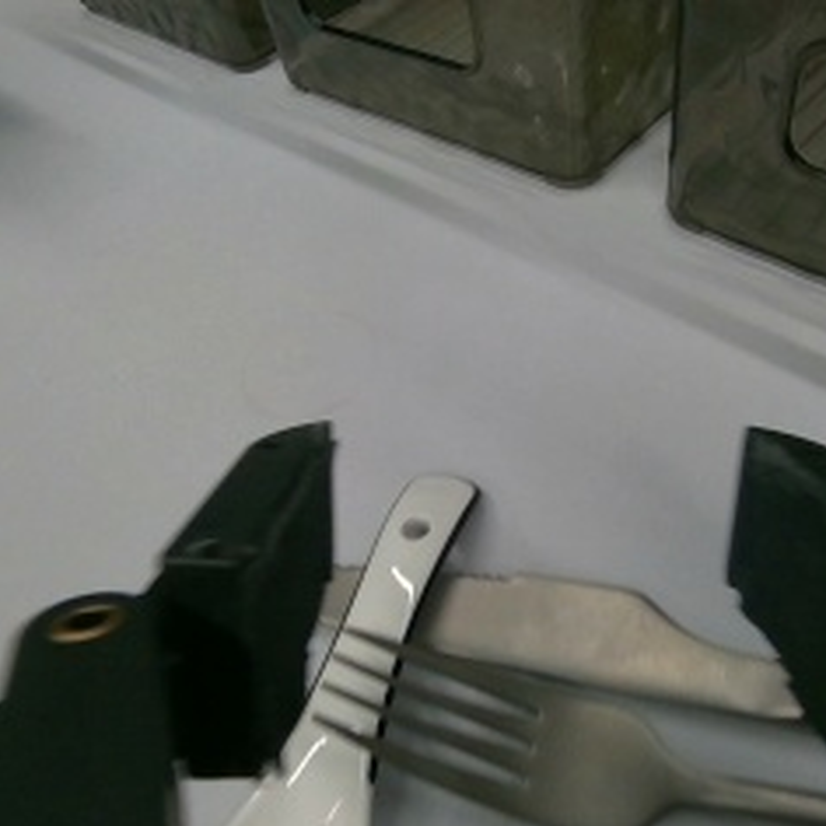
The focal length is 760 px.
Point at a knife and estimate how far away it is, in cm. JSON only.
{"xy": [575, 631], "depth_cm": 15.1}
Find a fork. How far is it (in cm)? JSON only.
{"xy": [589, 778], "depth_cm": 13.4}
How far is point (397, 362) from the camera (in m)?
0.206
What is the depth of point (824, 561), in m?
0.078
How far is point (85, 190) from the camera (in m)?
0.288
